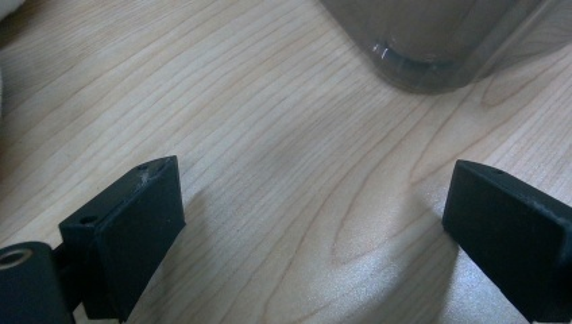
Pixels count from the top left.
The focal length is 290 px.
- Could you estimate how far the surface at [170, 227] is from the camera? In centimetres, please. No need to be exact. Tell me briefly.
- 9 centimetres, roughly.
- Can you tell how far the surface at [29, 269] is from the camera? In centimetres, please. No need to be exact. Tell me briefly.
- 5 centimetres or so.
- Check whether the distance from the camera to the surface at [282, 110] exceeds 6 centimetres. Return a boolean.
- true
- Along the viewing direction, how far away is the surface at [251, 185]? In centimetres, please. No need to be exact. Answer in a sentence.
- It's roughly 10 centimetres from the lens.
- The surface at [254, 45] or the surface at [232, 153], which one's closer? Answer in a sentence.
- I'd say the surface at [232, 153].
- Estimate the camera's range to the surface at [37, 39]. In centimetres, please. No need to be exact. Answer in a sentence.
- The camera is 13 centimetres from the surface at [37, 39].
